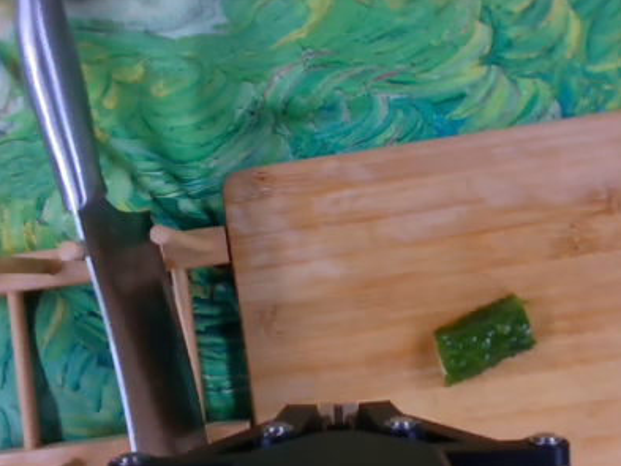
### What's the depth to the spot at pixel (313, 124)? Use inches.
I'd say 17.0 in.

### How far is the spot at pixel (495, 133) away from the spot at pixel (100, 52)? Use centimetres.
Best guess: 24.0 cm.

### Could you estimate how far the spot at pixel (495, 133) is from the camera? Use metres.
0.411 m from the camera.

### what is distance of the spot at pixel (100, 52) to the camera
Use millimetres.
That's 436 mm.

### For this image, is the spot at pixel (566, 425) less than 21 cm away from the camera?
no

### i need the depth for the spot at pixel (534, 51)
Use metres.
The depth is 0.427 m.

